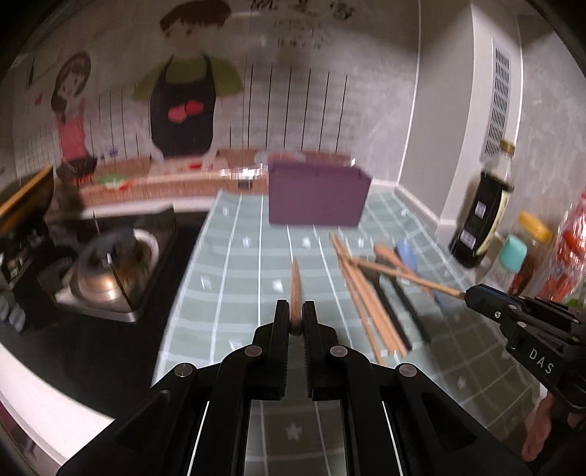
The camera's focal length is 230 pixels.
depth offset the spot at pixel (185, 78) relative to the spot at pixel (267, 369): 27.1 cm
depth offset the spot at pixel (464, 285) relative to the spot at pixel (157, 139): -11.0 cm
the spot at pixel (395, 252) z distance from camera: 37.3 cm
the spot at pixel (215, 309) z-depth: 25.2 cm
